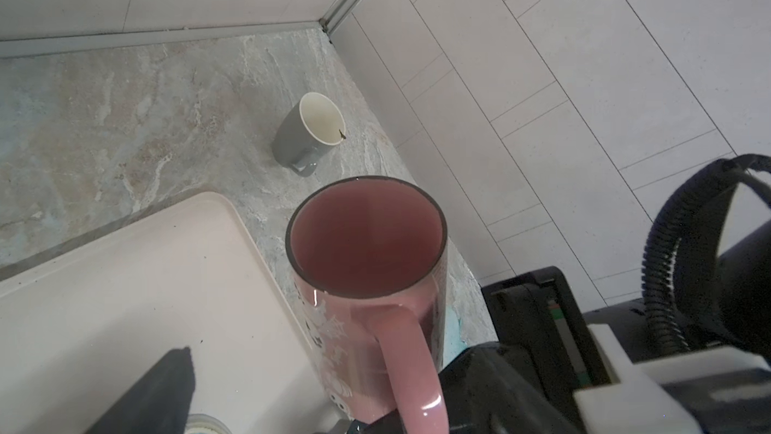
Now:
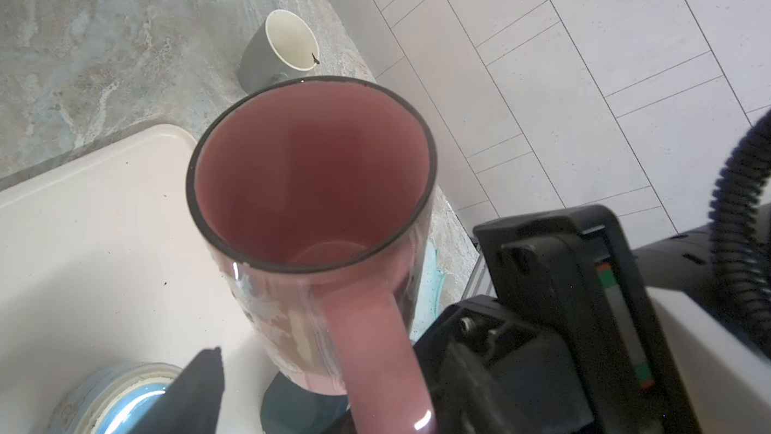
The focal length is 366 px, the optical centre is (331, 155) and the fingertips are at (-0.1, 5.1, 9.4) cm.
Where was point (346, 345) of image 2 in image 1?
[388, 354]
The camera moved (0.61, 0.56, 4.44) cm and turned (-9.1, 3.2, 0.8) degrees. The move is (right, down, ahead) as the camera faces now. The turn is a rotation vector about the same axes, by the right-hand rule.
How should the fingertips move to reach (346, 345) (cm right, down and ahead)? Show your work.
Match in image 1: (388, 354)
Lens distortion: small, but non-square pixels can throw off triangulation
Depth by eye ~ 9.1 cm
Right of the camera ~ 0.4 cm
Down from the camera ~ 4.4 cm
From the fingertips = (right, down, depth) - fingertips = (0.4, 4.4, 9.1) - (-0.1, 5.1, 9.4) = (0.5, -0.7, -0.3) cm
Between the fingers? yes
